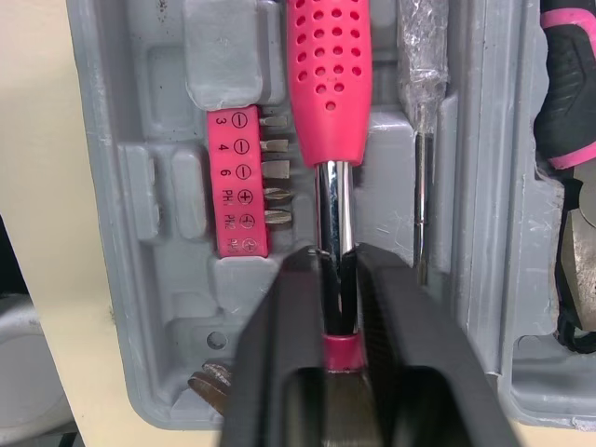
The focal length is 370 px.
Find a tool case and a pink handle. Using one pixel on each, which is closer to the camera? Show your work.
Tool case: pixel (184, 300), depth ≈ 12.9 cm
Pink handle: pixel (330, 55), depth ≈ 9.4 cm
Compare the depths: 9.4 < 12.9
Closer: pink handle
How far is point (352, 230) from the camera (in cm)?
9.9
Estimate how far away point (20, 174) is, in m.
0.131
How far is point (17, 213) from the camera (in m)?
0.134
